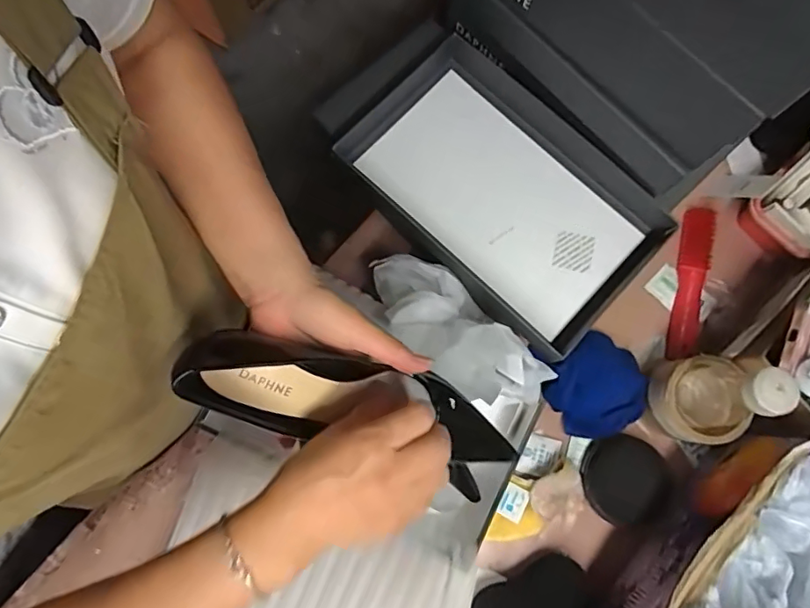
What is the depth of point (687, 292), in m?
0.650
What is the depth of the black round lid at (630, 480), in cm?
58.9
